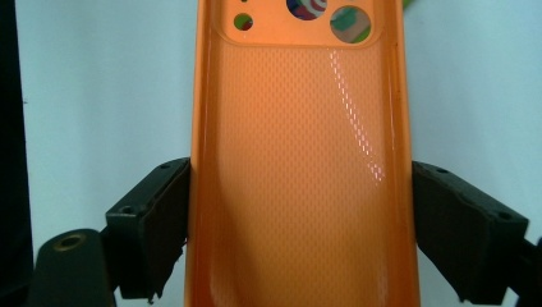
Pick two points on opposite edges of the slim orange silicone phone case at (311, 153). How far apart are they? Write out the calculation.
Actual size ≈ 6.6 cm
Edge pixels: (192, 153), (409, 153)
Size in the image = 409 - 192 = 217 px
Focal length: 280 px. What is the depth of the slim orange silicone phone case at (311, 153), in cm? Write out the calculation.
Distance = focal length * actual size / size in the image = 280 * 6.6 / 217 = 8.5 cm
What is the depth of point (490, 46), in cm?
17.1
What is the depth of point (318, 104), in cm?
9.4
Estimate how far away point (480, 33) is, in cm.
17.2
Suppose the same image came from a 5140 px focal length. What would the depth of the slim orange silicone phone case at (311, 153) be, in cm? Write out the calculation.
Distance = focal length * actual size / size in the image = 5140 * 6.6 / 217 = 156.3 cm
